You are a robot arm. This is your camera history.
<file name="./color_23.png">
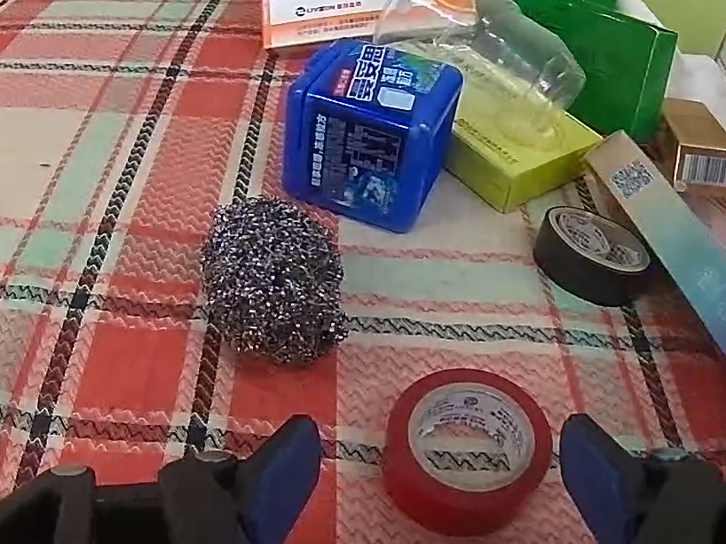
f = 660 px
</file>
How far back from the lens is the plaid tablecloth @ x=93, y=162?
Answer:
In camera coordinates, the plaid tablecloth @ x=93, y=162 has a depth of 25.5 centimetres.
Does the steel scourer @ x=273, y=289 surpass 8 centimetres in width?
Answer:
No.
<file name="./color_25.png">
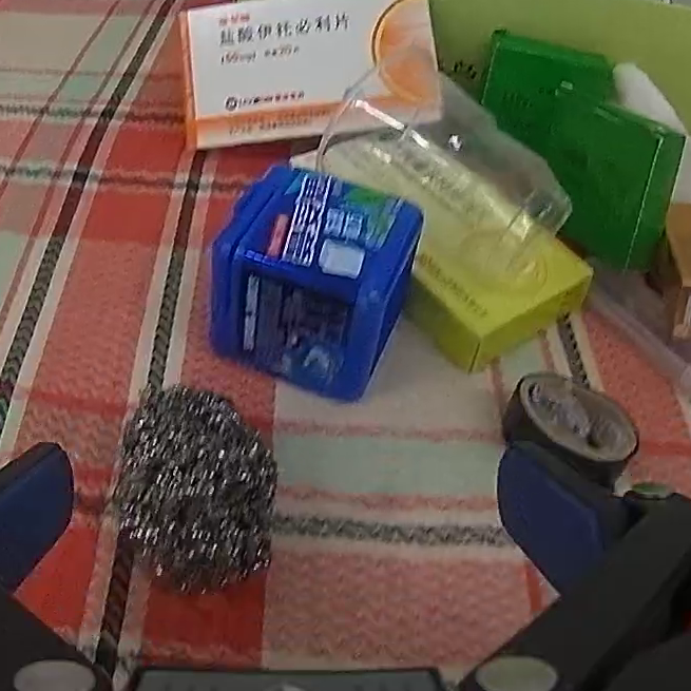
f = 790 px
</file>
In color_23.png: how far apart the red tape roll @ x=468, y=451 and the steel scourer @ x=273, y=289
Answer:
The Euclidean distance from the red tape roll @ x=468, y=451 to the steel scourer @ x=273, y=289 measures 7.5 centimetres.
